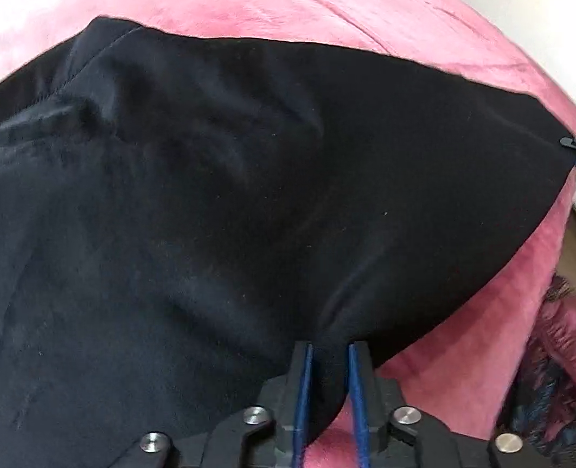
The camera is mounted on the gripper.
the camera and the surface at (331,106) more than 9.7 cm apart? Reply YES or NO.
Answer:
YES
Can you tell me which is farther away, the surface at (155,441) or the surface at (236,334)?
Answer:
The surface at (236,334) is farther.
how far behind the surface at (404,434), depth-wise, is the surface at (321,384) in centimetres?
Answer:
Something like 4.9 cm.
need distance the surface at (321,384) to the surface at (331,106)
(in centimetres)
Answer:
roughly 15.1 cm
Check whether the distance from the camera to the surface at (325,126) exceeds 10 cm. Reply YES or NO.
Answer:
YES
